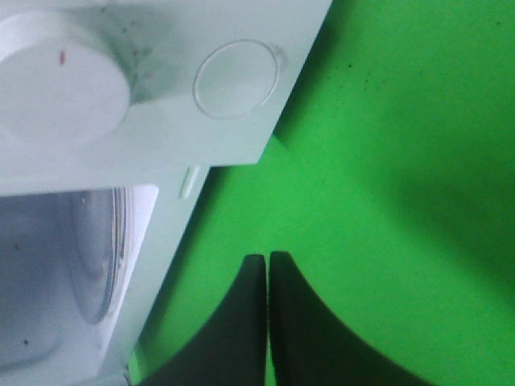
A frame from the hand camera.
[INFO] the round button @ x=236, y=80 real width: 3 cm
[INFO] the round button @ x=236, y=80 camera range: 14 cm
